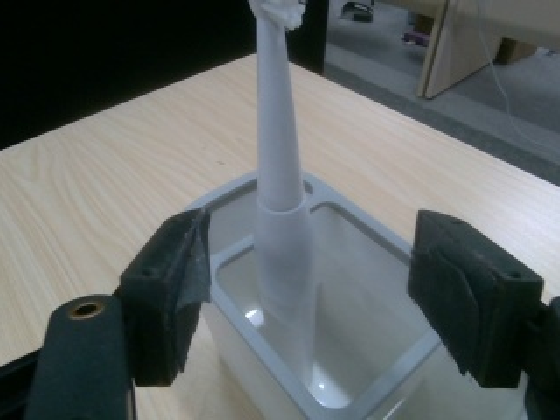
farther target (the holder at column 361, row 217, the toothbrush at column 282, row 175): The holder
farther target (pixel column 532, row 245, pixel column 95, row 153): Pixel column 95, row 153
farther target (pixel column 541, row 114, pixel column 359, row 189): Pixel column 541, row 114
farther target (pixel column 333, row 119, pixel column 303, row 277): Pixel column 333, row 119
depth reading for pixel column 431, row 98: 171.0 centimeters
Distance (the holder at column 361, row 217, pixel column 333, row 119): 27.6 centimeters
